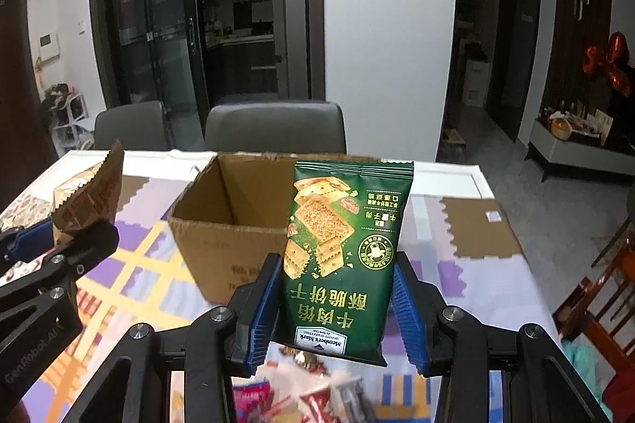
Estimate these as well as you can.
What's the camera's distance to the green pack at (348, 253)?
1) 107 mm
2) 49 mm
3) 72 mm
1) 107 mm
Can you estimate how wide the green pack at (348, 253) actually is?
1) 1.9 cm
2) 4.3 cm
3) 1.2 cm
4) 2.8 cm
2) 4.3 cm
